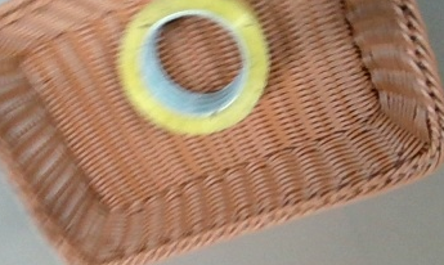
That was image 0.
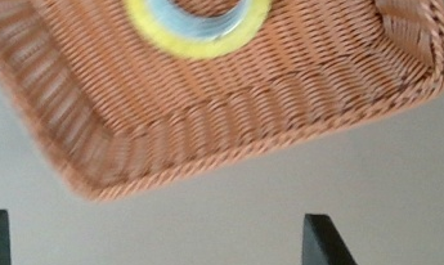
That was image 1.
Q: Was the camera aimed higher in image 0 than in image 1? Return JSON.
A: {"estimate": "yes"}
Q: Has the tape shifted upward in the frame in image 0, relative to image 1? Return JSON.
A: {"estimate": "no"}
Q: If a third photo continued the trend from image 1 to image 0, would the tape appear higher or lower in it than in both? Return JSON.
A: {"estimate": "lower"}
